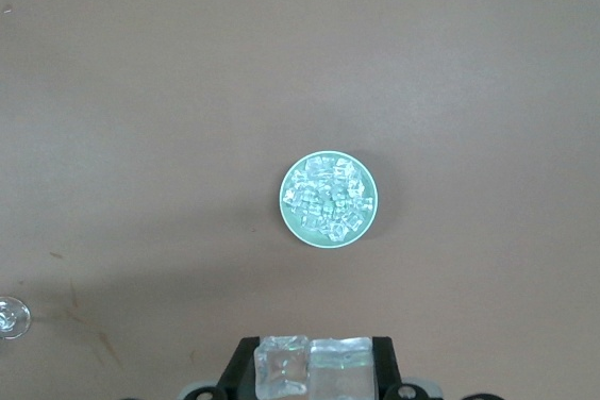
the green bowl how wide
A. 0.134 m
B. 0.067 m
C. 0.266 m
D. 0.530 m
A.
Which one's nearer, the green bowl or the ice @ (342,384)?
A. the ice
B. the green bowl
A.
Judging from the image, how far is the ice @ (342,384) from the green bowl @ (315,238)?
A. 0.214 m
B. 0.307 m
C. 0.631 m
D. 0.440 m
D.
